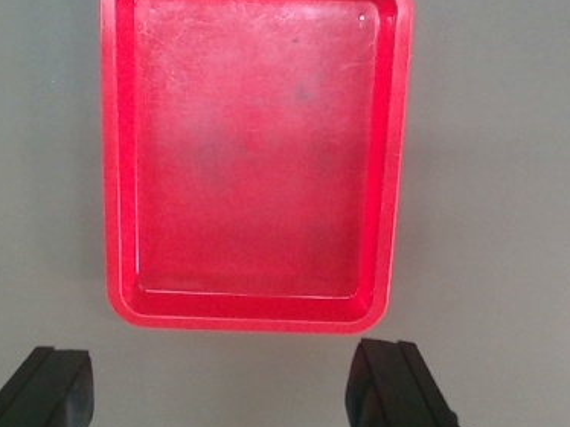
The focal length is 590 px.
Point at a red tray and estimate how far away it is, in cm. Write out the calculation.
Position in the image: (256, 78)
Opposite edges: (103, 142), (400, 153)
Size in the image = √((400 - 103)² + (153 - 142)²) = 297 px
Real size ≈ 26.5 cm
Depth = focal length · real size / size in the image = 590 · 26.5 / 297 = 52.6 cm
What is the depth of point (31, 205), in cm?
56.8
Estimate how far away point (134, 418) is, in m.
0.618
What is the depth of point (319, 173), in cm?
55.5
